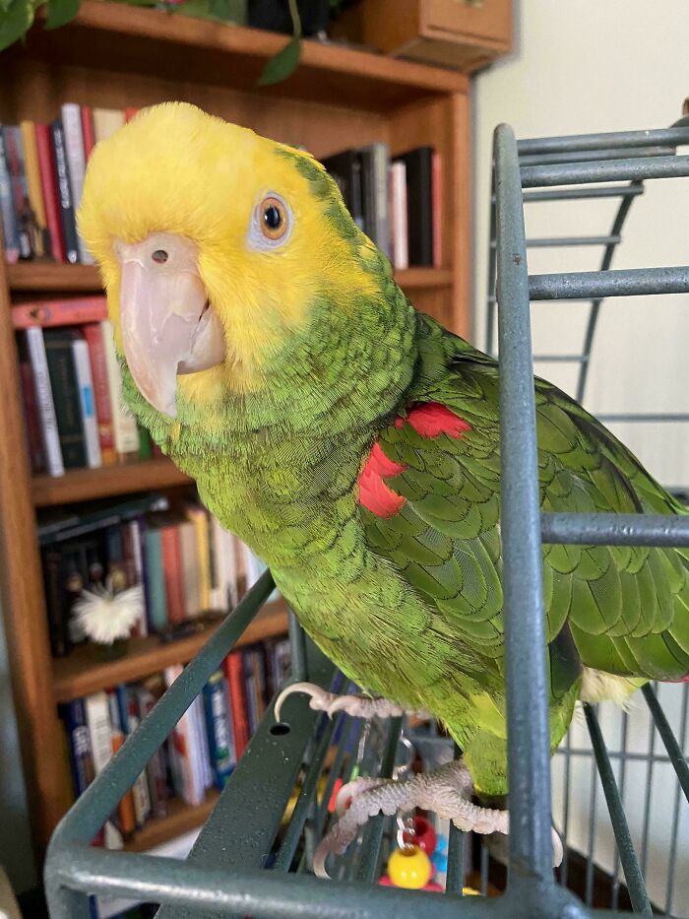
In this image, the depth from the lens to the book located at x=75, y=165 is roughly 111.8 cm.
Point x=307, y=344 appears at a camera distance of 60.2 cm.
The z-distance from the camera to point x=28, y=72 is 118.3 cm.
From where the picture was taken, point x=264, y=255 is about 57.5 cm away.
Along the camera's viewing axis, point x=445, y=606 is 62.5 cm out.
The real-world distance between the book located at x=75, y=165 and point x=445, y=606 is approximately 83.7 cm.
